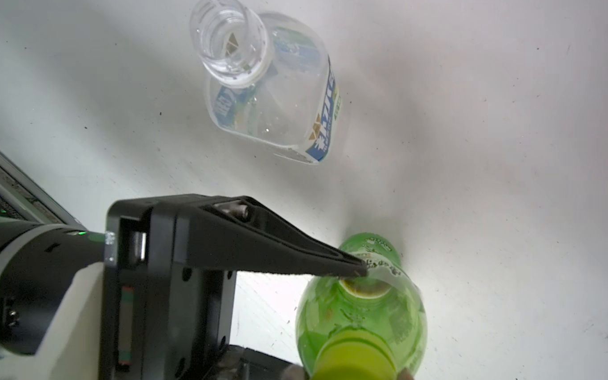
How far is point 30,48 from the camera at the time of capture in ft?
1.314

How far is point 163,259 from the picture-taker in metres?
0.120

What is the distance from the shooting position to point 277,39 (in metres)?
0.161

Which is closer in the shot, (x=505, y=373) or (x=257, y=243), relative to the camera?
(x=257, y=243)

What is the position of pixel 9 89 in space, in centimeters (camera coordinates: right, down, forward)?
(-32.8, -10.3, 40.6)

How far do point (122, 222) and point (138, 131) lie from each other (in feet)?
0.907

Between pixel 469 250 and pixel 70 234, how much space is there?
0.992ft

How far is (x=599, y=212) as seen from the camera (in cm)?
24.9

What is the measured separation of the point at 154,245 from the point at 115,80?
32.1 cm

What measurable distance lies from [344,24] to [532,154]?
8.81 inches

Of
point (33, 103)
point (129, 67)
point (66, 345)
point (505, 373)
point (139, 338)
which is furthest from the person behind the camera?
point (33, 103)

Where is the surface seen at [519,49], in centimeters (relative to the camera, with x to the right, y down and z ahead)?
(21.0, -12.8, 27.4)

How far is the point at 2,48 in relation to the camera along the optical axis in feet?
1.341

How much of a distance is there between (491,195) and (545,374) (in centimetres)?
17.9

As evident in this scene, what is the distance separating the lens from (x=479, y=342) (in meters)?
0.272

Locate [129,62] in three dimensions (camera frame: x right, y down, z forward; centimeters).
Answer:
(-18.6, -12.6, 37.2)

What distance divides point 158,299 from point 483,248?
11.09 inches

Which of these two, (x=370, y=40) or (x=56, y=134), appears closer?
(x=370, y=40)

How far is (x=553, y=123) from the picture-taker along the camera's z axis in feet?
0.863

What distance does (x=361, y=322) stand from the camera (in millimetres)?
122

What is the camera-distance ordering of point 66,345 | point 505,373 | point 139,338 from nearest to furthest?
point 66,345 → point 139,338 → point 505,373

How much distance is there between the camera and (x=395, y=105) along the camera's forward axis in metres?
0.300

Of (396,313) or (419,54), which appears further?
(419,54)
